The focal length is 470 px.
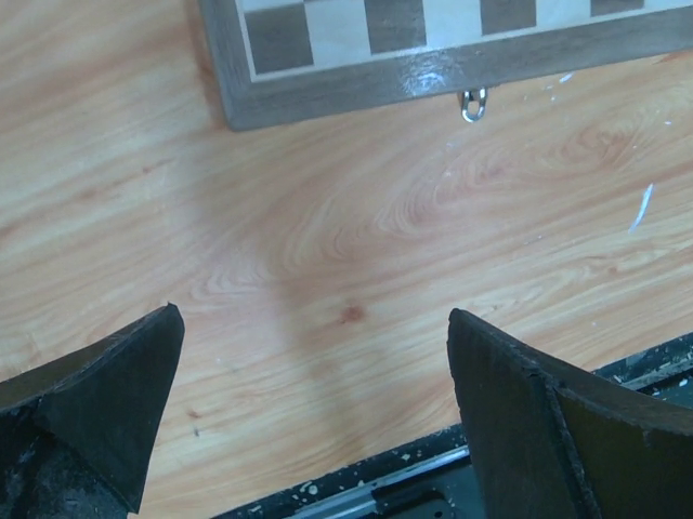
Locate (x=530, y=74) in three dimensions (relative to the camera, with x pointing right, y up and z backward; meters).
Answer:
(0.101, 0.103, -0.266)

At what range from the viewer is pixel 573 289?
0.338 meters

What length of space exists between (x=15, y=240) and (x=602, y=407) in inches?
12.12

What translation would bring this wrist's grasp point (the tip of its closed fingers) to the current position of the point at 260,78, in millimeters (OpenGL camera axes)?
(-34, 114, -94)

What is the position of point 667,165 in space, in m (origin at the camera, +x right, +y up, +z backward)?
(0.213, 0.062, -0.323)

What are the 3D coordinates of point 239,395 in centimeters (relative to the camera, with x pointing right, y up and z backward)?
(-7.4, -9.4, -32.0)

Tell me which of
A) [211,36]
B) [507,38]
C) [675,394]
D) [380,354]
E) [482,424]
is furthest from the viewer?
[675,394]

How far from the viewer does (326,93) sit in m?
0.251

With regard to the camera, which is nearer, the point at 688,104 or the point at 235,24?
the point at 235,24

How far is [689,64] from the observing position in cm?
30.5

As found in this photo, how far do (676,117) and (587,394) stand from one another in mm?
306

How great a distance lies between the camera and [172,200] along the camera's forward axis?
276mm

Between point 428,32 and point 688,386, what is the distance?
33.7cm

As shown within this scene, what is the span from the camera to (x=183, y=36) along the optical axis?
253 millimetres

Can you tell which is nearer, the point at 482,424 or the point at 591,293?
the point at 482,424

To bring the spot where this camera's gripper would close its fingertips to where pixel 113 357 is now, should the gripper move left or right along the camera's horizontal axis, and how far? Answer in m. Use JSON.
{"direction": "left", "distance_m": 0.038}

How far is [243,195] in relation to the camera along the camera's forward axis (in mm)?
282

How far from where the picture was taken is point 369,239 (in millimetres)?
303

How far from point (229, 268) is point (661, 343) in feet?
1.062

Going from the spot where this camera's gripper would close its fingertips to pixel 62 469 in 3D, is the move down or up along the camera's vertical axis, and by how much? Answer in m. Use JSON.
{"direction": "down", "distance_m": 0.017}

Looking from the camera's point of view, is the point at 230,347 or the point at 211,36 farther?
the point at 230,347

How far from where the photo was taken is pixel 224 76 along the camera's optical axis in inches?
9.42

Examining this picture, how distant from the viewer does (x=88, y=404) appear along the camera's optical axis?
85 millimetres

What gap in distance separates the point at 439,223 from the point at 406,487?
21.5 centimetres

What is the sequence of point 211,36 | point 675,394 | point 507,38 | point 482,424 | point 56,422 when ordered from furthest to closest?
point 675,394, point 507,38, point 211,36, point 482,424, point 56,422

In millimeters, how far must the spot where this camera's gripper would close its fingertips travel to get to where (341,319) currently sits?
169

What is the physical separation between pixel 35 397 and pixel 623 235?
1.167 ft
